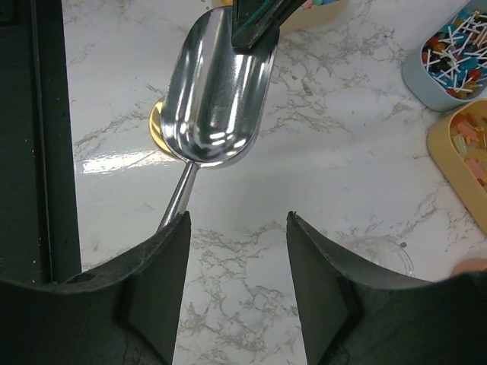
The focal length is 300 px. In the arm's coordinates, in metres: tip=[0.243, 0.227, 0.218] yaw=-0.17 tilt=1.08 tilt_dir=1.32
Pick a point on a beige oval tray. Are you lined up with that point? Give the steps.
Beige oval tray: at (470, 192)
Spot straight below the gripper: (212, 236)
Offset right in the picture: about 0.323 m
Offset up in the picture: about 0.055 m
Picture right, in the arm's axes = (cos(yaw), sin(yaw)) = (cos(-0.17), sin(-0.17)) = (0.986, -0.169)
Picture up, in the arm's axes = (-sin(yaw), cos(yaw)) = (0.169, 0.986)
Move = offset right * picture right + offset up * picture up = 0.323 * (0.986, -0.169) + 0.055 * (0.169, 0.986) = (0.328, 0.000) m
Goal = tip + move = (0.243, 0.227) + (0.328, 0.000) = (0.571, 0.227) m
Length of the move = sqrt(0.328^2 + 0.000^2) = 0.328 m
Lined up (within 0.02 m)? 0.328 >= 0.02, so no
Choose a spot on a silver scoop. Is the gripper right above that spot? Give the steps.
Silver scoop: at (215, 99)
Spot straight below the gripper: (212, 236)
Offset right in the picture: about -0.011 m
Offset up in the picture: about 0.077 m
Picture right, in the arm's axes = (cos(yaw), sin(yaw)) = (cos(-0.17), sin(-0.17)) = (0.986, -0.169)
Picture up, in the arm's axes = (-sin(yaw), cos(yaw)) = (0.169, 0.986)
Move = offset right * picture right + offset up * picture up = -0.011 * (0.986, -0.169) + 0.077 * (0.169, 0.986) = (0.002, 0.078) m
Goal = tip + move = (0.243, 0.227) + (0.002, 0.078) = (0.245, 0.305) m
Length of the move = sqrt(0.002^2 + 0.078^2) = 0.078 m
Lined up (within 0.02 m)? 0.078 >= 0.02, so no
